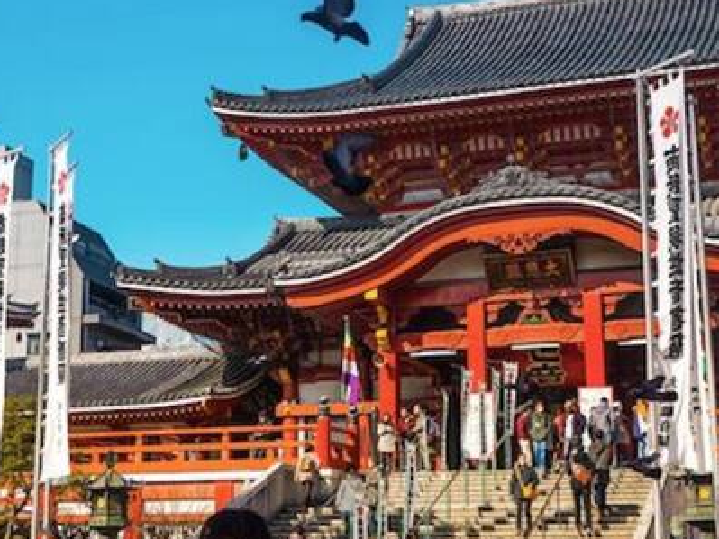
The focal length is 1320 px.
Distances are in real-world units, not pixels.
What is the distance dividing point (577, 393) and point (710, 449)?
1038cm

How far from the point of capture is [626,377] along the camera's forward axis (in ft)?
93.1

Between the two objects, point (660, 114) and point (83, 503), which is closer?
point (660, 114)

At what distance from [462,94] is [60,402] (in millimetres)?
11783

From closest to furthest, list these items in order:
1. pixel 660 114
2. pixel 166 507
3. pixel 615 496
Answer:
1. pixel 660 114
2. pixel 615 496
3. pixel 166 507

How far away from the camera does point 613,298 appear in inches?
1052

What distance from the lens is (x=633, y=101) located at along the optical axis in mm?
28244

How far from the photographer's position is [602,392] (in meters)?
24.1

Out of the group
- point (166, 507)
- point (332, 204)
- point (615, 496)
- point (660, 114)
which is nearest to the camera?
point (660, 114)

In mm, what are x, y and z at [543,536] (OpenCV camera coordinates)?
(2977, 4330, 21636)

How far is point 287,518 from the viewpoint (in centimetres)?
2519

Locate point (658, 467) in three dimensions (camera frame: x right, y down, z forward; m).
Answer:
(4.27, 2.83, 19.13)

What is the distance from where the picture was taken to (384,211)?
106ft

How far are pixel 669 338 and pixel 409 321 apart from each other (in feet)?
38.6

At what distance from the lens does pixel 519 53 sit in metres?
33.7

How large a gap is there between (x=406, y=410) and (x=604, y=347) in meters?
4.85

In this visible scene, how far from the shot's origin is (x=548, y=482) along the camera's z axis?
23.0 meters

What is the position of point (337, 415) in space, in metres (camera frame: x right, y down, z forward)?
(-0.47, 3.08, 27.97)

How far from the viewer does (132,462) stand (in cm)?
2834

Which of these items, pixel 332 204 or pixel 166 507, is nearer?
pixel 166 507

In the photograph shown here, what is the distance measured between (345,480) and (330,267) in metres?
4.68

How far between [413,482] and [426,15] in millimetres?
17708

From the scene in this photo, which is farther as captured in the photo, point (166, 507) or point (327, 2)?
point (327, 2)
